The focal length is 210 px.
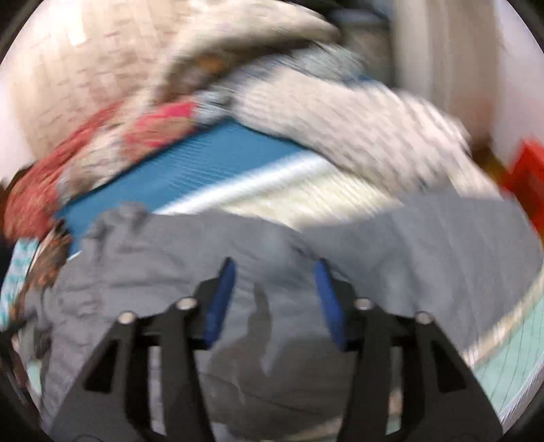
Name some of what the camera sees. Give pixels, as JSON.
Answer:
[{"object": "jacket", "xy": [170, 258]}, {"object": "red box", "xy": [527, 170]}, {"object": "green gridded mat", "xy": [510, 367]}]

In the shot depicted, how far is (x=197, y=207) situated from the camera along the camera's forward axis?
0.323 metres

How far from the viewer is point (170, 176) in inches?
17.06

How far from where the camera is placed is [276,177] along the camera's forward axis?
12.60 inches

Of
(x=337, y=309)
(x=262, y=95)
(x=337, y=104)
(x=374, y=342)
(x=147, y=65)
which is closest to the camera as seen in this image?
(x=374, y=342)

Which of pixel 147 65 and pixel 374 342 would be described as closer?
pixel 374 342

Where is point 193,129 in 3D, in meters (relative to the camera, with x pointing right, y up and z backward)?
(-0.202, 0.222, -0.463)

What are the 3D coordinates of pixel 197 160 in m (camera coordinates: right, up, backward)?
(-0.177, 0.132, -0.444)

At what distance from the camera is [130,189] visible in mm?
466

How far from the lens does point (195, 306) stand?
0.250ft

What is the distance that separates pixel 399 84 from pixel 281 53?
1.177 ft

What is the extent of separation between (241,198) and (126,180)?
0.453 meters

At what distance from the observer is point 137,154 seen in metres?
0.447

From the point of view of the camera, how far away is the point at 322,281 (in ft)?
0.342

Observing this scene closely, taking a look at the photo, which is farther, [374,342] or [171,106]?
[171,106]

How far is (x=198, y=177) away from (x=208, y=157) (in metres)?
0.071

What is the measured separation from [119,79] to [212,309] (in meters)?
1.302

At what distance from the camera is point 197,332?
2.58 inches
